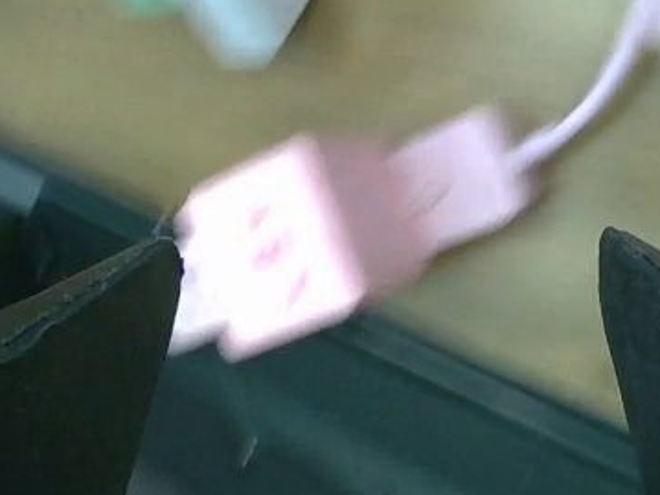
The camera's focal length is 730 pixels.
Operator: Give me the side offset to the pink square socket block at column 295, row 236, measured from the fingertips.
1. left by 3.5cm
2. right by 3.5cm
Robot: 1.
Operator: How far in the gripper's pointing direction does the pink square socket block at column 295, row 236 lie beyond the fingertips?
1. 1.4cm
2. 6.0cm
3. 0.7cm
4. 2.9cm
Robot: 2.
